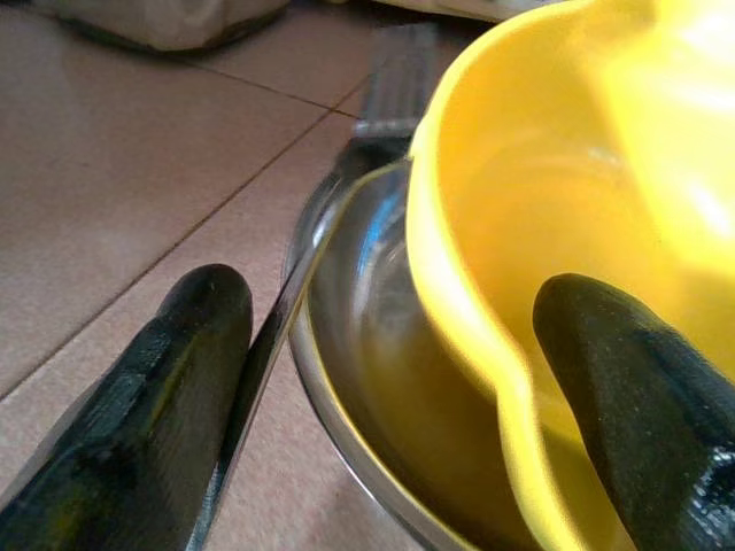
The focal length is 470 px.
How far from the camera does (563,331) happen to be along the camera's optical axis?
0.295ft

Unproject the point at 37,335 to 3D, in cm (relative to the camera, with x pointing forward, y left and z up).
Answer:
(13.6, 10.0, -1.9)

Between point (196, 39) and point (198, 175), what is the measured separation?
0.270 ft

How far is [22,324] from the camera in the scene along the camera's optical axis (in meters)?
0.139

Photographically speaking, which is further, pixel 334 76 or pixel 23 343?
pixel 334 76

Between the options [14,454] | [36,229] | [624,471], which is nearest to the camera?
[624,471]

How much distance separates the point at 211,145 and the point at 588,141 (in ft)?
0.498

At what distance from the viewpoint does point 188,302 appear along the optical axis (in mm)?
81

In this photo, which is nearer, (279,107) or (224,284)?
(224,284)

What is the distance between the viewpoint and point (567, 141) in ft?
0.469

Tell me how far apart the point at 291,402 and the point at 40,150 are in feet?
0.536

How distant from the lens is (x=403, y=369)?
11.0cm

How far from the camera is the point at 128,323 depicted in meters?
0.141

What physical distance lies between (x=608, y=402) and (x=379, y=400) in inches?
1.91

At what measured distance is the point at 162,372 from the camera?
64 mm

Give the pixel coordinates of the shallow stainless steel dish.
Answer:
(345, 346)

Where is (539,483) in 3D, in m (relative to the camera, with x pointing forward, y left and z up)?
(0.071, -0.026, -0.033)

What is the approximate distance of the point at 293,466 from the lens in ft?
0.369
